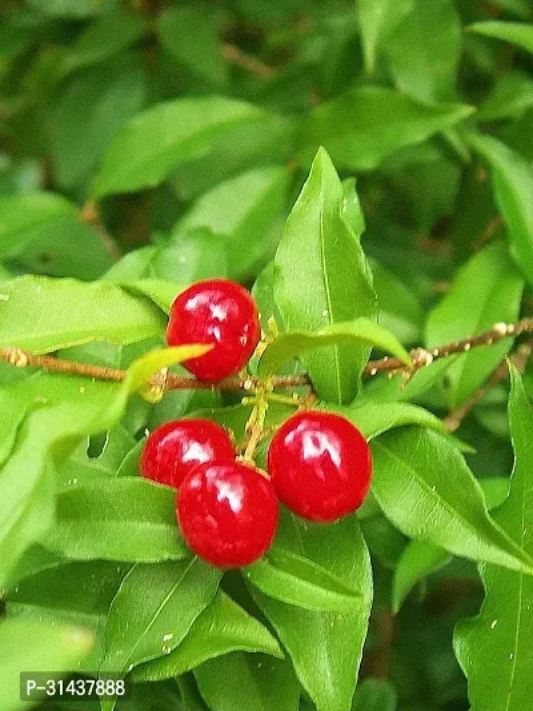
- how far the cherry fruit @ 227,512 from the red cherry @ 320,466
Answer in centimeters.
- I get 1.2 cm.
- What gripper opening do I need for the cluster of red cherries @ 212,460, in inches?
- About 1.2 in, judging by the image.
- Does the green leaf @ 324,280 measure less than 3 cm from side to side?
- Yes.
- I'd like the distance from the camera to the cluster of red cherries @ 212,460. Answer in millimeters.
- Roughly 163 mm.
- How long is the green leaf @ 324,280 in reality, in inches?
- Somewhere around 1.3 in.
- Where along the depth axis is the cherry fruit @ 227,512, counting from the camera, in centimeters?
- Its depth is about 15.8 cm.
